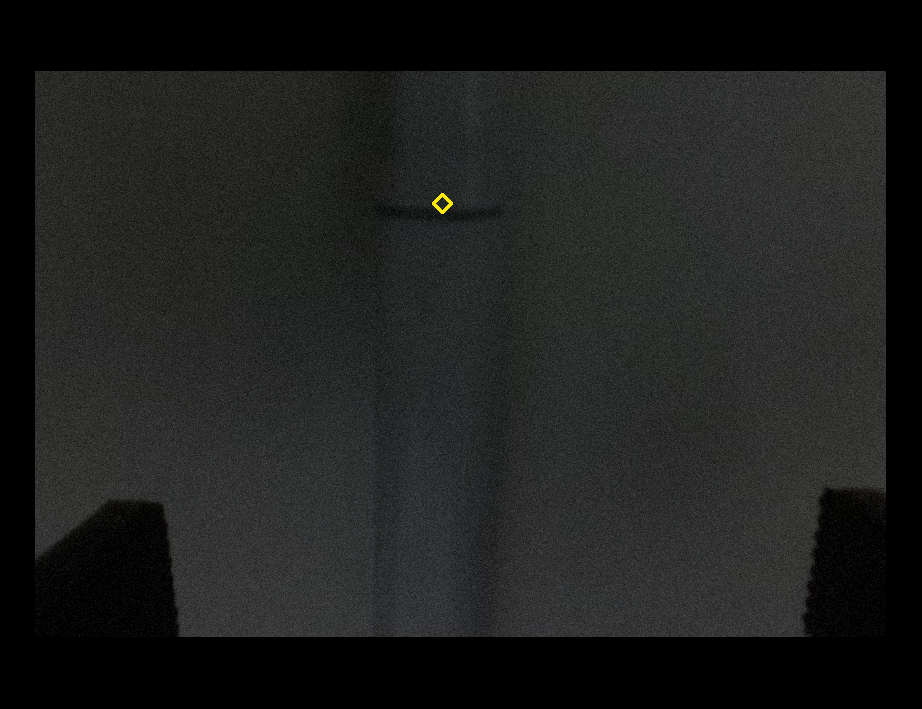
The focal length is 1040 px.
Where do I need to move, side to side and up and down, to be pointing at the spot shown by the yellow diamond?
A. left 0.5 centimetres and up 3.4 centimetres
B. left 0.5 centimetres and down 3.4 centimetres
A

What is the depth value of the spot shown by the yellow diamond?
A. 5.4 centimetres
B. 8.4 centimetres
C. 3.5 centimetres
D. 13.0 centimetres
D

